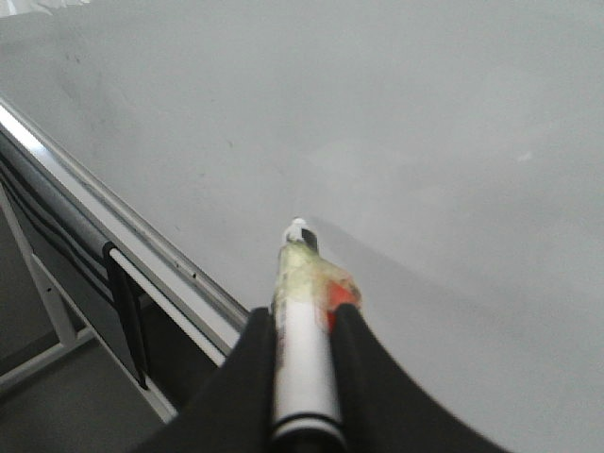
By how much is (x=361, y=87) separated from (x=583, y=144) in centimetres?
7.6

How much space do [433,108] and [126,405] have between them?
1208 mm

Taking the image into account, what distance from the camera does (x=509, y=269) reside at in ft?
0.526

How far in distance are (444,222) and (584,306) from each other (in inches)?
2.01

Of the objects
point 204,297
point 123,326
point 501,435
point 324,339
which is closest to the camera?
point 324,339

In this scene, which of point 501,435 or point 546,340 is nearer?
point 546,340

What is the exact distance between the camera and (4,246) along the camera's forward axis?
93.8 cm

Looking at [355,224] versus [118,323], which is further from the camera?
[118,323]

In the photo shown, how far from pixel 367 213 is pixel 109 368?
4.005 feet

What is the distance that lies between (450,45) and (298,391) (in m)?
0.111

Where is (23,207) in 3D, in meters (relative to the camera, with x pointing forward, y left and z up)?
(0.726, 0.440, 0.015)

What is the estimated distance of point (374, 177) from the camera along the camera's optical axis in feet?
0.611

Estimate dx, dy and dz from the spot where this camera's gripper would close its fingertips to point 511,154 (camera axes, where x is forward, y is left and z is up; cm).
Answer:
(2.6, -6.3, 5.1)

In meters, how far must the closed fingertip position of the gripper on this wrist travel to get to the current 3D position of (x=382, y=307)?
0.106

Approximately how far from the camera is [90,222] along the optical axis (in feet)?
1.786

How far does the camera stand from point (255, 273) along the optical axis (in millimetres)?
291

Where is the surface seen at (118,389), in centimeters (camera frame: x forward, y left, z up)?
(117.5, 47.2, -43.5)

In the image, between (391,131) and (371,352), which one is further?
(391,131)

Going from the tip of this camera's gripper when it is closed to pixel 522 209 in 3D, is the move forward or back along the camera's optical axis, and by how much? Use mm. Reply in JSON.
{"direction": "forward", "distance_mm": 31}

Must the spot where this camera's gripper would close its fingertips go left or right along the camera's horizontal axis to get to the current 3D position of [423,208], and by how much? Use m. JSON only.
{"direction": "right", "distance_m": 0.044}

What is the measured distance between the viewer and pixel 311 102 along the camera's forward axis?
194mm

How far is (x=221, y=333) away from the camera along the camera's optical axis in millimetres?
370

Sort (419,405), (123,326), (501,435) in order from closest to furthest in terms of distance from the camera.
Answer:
(419,405) < (501,435) < (123,326)

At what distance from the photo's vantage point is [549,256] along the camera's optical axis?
148 mm

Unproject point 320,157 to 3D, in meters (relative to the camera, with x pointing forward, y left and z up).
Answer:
(0.204, -0.007, 0.026)

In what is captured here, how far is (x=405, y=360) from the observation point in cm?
22.2

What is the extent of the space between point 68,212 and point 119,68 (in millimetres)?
330
